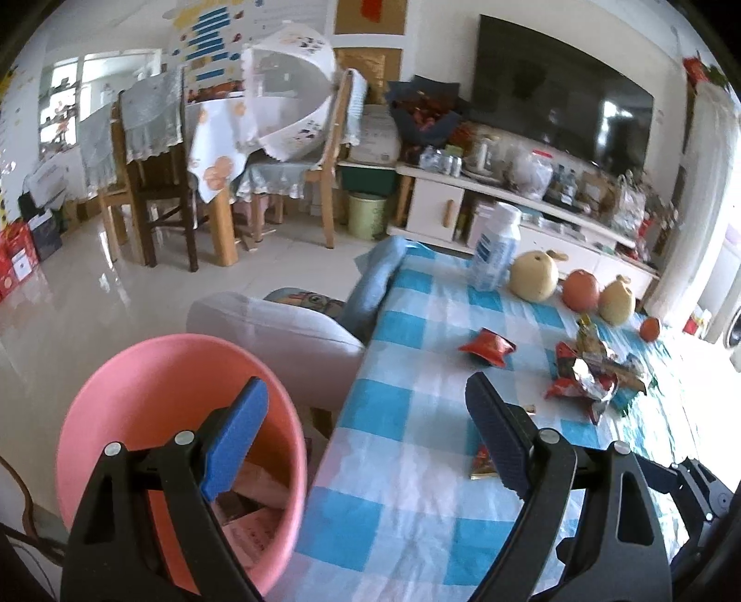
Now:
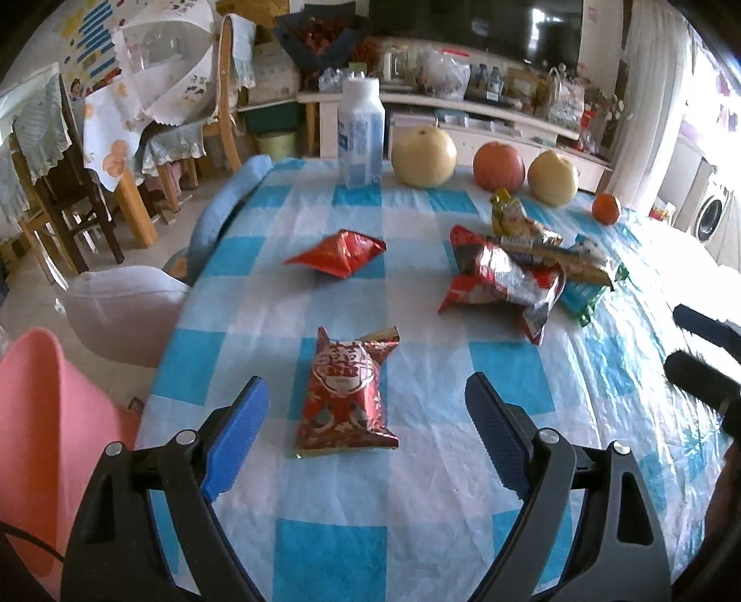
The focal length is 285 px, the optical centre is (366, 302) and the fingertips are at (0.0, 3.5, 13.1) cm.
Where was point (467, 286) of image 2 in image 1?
[565, 384]
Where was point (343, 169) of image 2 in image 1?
[476, 274]
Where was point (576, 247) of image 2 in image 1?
[627, 362]
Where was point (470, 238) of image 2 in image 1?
[570, 353]
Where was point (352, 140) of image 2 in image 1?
[493, 256]
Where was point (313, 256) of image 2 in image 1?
[480, 348]
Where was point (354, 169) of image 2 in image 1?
[486, 277]
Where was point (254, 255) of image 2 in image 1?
[421, 333]
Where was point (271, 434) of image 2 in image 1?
[453, 463]
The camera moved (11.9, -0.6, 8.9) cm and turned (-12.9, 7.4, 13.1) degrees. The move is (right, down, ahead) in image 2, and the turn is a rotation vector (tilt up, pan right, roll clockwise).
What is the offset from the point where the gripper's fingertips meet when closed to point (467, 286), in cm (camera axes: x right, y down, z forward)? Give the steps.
Match in image 1: (565, 384)
Lens distortion: too large to triangulate
Estimated depth: about 18.5 cm
Right of the camera: about 6.9 cm
Down from the camera: about -1.1 cm
Offset = (right, down, depth) - fingertips = (6.9, -1.1, 18.5) - (0.0, 3.5, 13.1) = (6.9, -4.6, 5.4) cm
Between the fingers? no
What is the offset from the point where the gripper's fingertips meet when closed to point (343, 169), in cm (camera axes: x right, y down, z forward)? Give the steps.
Match in image 1: (476, 274)
Lens distortion: too large to triangulate
Estimated depth: about 31.3 cm
Right of the camera: about -2.7 cm
Down from the camera: about -15.9 cm
Offset = (right, down, depth) - fingertips = (-2.7, -15.9, 31.3) - (0.0, 3.5, 13.1) = (-2.7, -19.4, 18.2) cm
Between the fingers? no
